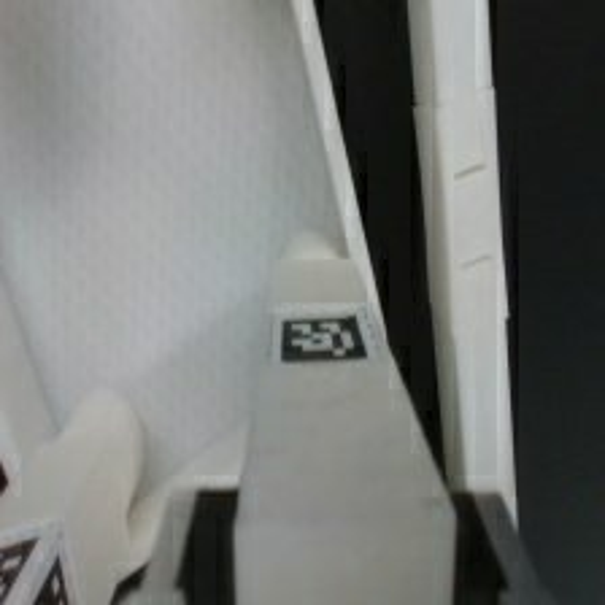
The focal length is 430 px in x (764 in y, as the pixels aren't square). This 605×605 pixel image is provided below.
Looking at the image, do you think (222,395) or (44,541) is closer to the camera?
(44,541)

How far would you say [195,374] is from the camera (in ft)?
0.635

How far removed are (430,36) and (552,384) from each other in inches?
4.65

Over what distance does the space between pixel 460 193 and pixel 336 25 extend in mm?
64

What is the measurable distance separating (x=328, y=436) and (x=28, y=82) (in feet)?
0.543

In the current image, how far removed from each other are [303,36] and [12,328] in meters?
0.141

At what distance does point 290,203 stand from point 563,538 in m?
0.171

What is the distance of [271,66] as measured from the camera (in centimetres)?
17.5

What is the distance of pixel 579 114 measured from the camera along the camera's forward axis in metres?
0.187

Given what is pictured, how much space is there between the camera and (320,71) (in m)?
0.149

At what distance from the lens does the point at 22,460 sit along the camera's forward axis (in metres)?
0.171

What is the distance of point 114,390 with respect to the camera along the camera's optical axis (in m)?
0.189

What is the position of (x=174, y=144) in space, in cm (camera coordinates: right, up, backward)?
(-5.5, 3.6, -17.9)

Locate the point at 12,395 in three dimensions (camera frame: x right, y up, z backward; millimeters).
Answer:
(-120, -22, -174)

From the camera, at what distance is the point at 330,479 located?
0.063 m

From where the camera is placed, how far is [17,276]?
0.182 meters

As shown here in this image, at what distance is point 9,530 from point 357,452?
11.6 cm

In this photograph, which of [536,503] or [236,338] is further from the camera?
[536,503]

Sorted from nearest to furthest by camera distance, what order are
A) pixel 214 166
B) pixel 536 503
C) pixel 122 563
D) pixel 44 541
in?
pixel 44 541 → pixel 122 563 → pixel 214 166 → pixel 536 503

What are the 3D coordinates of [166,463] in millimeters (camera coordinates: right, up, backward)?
(-65, -43, -198)

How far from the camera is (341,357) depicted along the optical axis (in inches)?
3.62

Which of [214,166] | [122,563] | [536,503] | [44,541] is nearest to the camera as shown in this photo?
[44,541]

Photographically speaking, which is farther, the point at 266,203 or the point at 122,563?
the point at 266,203
